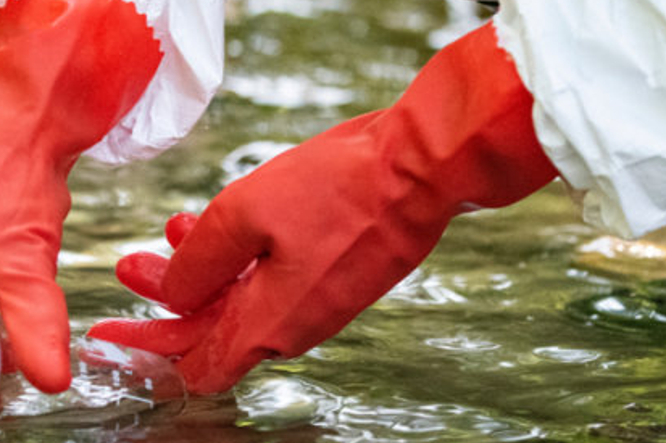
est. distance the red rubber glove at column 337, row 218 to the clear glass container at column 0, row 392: 0.20 m.
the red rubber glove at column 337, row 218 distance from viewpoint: 1.35 m.
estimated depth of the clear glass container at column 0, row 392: 1.38 m.
